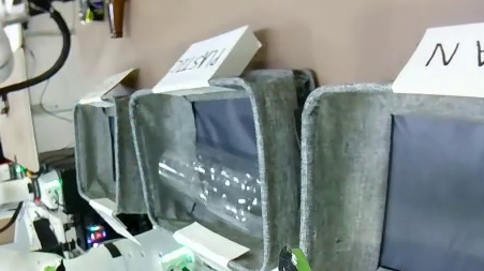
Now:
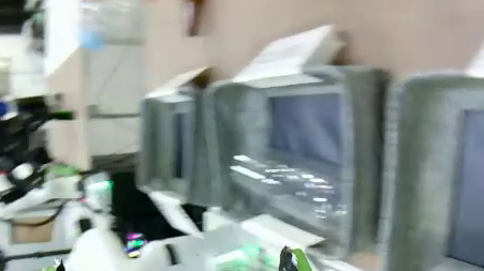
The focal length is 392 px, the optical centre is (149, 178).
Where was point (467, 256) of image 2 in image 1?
[401, 267]
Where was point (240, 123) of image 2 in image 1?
[167, 129]
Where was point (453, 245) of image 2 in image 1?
[385, 256]
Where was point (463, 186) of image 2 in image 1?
[392, 197]
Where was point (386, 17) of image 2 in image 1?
[308, 13]
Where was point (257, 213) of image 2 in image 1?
[187, 221]
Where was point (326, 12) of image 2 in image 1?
[251, 8]
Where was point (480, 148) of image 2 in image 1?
[410, 156]
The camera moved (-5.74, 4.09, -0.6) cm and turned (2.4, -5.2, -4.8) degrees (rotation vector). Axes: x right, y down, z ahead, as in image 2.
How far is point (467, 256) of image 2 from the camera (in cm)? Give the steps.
In image 1: (401, 267)
Lens distortion: too large to triangulate
Depth: about 29.2 cm
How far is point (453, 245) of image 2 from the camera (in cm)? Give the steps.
In image 1: (385, 256)
Lens distortion: too large to triangulate
Depth: about 30.6 cm
